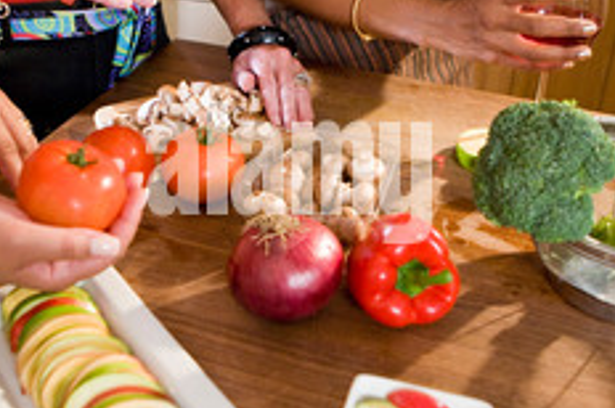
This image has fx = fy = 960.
<question>i need the depth for the red onion
Measure in mm.</question>
<answer>Close to 709 millimetres.</answer>
<question>i need the depth for point x=576, y=295
Measure in mm.</question>
<answer>Close to 755 millimetres.</answer>
<question>i need the depth for point x=83, y=176
Measure in mm.</question>
<answer>Close to 675 millimetres.</answer>
<question>i need the depth for point x=223, y=186
Measure in mm.</question>
<answer>Close to 855 millimetres.</answer>
<question>i need the depth for point x=292, y=282
Measure in mm.</question>
<answer>Close to 709 millimetres.</answer>
<question>What is the distance between point x=83, y=176 and the red onion seen at x=284, y=266, measured point to point? Measure in mm.</question>
<answer>roughly 159 millimetres</answer>
